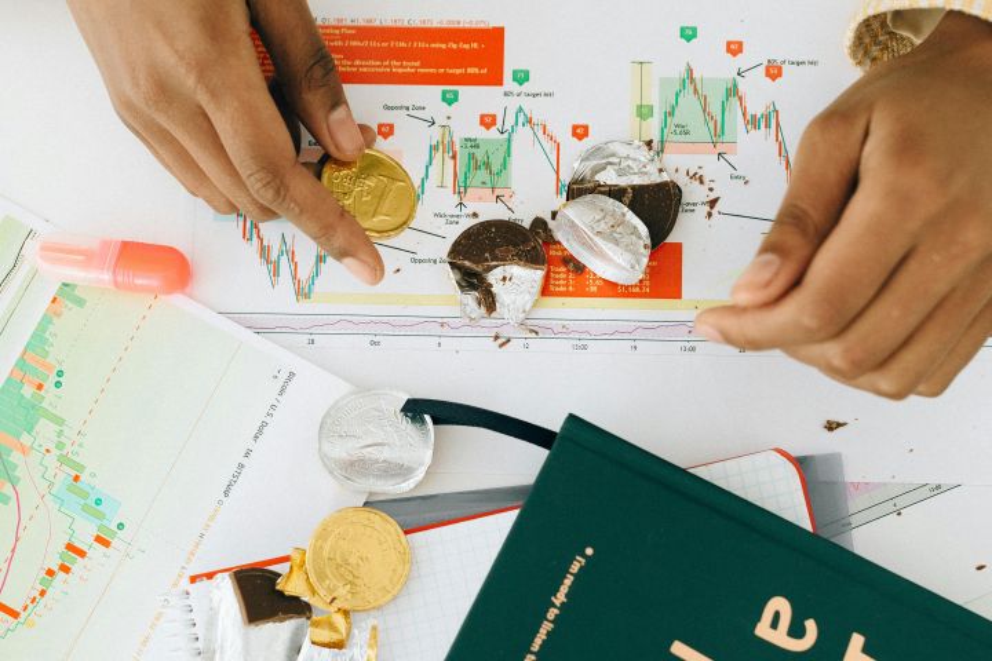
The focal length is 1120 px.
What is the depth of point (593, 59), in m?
0.427
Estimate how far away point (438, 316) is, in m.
0.421
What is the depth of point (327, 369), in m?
0.422
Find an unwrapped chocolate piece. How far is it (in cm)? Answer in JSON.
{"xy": [630, 183], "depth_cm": 41.8}
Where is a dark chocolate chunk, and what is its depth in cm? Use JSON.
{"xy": [641, 203], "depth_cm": 41.7}
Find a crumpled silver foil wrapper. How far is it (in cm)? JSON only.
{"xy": [604, 237], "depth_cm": 40.7}
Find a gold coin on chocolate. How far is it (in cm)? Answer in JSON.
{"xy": [358, 558], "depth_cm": 39.8}
